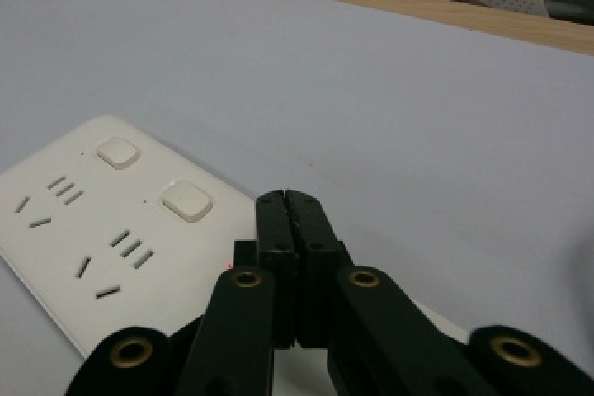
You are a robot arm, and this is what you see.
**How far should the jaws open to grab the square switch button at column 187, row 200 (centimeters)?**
approximately 1.2cm

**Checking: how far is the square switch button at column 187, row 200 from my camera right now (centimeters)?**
approximately 12.6cm

